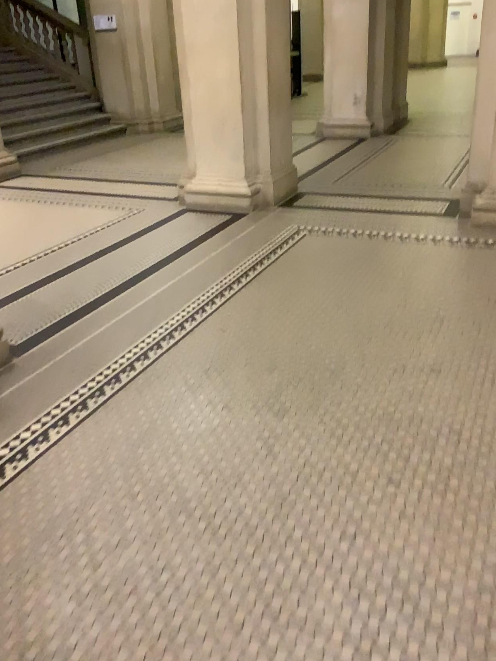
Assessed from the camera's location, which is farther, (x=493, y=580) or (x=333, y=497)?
(x=333, y=497)

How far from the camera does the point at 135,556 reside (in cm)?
202

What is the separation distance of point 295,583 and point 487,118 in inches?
159

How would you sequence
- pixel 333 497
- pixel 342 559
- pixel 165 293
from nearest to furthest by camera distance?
1. pixel 342 559
2. pixel 333 497
3. pixel 165 293

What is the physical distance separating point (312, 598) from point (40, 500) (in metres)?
1.06

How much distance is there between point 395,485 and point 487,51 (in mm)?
3665

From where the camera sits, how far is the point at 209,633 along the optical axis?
5.74ft

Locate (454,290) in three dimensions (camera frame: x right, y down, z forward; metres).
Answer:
(1.27, -0.25, 3.83)

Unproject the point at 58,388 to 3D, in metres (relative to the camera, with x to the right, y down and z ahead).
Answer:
(-0.91, 0.28, 3.02)

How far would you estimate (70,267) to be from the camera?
4.56 meters

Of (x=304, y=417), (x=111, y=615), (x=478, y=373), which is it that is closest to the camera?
(x=111, y=615)

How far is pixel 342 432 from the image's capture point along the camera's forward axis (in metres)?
2.57

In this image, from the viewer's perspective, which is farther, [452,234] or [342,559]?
[452,234]

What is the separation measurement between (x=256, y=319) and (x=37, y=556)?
74.8 inches

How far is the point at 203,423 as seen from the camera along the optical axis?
2.70 metres

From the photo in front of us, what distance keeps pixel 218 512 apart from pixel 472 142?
3894 mm

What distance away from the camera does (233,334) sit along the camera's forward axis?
3464 millimetres

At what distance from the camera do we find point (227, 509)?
86.4 inches

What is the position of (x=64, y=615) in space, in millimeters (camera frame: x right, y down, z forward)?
(-527, 819, 1828)

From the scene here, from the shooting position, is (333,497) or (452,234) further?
(452,234)

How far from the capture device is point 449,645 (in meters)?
1.67

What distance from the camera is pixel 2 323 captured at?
3687mm

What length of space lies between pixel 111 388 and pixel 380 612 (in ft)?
5.52
